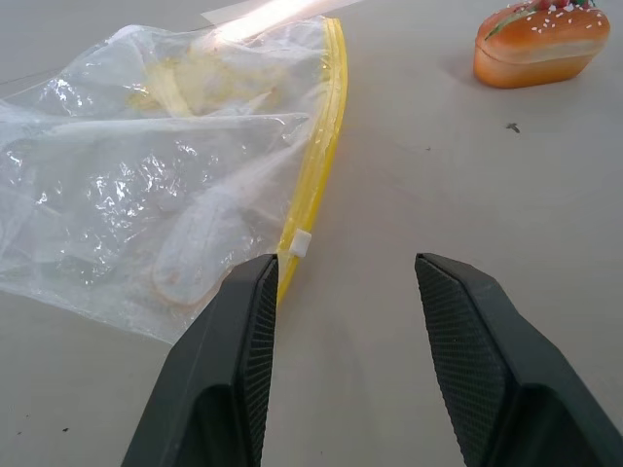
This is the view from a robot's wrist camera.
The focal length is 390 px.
Point to the bag, then give the depth in cm. Return JSON. Answer: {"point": [156, 175], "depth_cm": 16.8}
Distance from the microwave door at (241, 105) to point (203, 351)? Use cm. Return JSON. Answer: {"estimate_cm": null}
